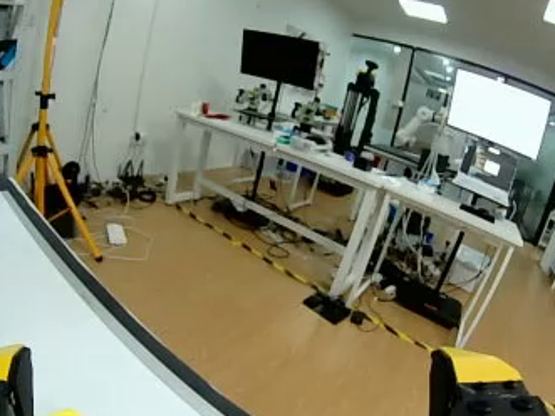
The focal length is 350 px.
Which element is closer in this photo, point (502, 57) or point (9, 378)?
point (9, 378)

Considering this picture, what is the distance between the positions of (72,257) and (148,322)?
3.579 feet

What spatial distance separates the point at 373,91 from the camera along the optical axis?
13.087 feet

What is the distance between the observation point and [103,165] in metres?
2.697

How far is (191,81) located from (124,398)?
3277 millimetres

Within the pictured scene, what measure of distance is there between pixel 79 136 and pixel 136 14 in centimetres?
112.0

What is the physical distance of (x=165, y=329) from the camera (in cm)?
145.6

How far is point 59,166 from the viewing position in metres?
1.747

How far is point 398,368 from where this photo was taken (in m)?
1.556

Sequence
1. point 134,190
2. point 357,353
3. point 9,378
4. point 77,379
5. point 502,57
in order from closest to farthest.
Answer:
point 9,378 → point 77,379 → point 357,353 → point 134,190 → point 502,57

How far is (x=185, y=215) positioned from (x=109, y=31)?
1.599 meters

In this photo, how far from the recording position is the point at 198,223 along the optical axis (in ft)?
8.283

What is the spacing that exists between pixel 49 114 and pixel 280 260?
1987 mm

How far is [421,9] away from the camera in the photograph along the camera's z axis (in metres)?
3.815

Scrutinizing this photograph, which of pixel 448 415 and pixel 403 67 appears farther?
pixel 403 67

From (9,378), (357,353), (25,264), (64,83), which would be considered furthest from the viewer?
(64,83)

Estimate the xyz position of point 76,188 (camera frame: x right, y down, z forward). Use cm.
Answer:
(-127.3, -12.0, 198.9)

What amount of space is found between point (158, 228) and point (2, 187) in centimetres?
170.7

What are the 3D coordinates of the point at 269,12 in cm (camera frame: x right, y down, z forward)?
(-4.1, -226.6, 367.7)

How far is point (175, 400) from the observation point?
0.313m

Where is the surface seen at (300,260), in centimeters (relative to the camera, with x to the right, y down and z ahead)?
(16.3, 35.9, 239.5)

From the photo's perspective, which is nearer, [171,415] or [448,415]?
[448,415]

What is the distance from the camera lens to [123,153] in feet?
9.285
